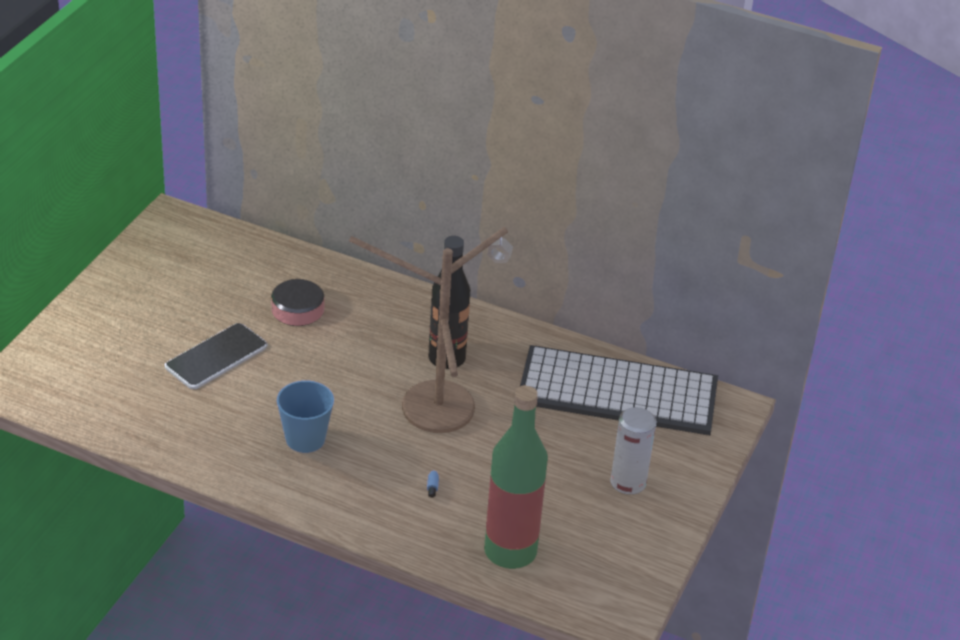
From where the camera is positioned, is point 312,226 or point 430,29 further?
point 312,226

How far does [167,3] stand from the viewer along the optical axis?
5.311m

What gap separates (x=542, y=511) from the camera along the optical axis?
9.138ft

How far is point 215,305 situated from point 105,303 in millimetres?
175

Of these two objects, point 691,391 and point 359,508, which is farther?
point 691,391

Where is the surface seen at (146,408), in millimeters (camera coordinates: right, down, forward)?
(-504, 134, 2901)

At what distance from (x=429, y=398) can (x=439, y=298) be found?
154 mm

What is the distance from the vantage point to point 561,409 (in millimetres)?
2944

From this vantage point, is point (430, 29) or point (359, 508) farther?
point (430, 29)

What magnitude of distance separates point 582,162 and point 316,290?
47.7cm

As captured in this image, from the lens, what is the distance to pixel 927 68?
5283 millimetres

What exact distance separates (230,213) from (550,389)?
855 millimetres

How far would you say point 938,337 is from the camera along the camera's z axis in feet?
14.468

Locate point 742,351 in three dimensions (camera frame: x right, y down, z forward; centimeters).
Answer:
(43.8, 5.3, 320.3)

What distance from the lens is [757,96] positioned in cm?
289.8

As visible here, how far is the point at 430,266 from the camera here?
3.390 meters

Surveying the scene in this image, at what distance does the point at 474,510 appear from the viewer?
277.9 cm
